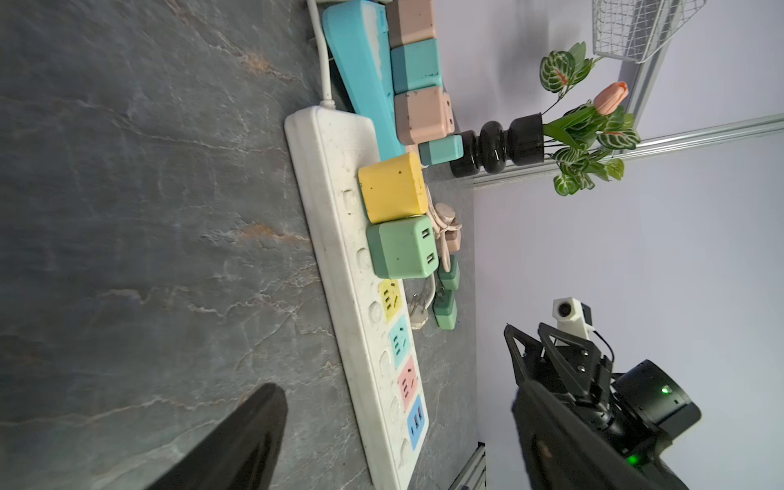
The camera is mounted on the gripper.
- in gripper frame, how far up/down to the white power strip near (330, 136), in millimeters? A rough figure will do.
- up by 64 millimeters
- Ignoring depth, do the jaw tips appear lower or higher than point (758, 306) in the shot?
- lower
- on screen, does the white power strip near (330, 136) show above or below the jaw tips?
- above
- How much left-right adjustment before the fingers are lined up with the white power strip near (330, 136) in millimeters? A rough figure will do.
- left by 43 millimeters
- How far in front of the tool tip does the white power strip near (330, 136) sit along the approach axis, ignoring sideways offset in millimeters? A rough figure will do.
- 130 millimeters
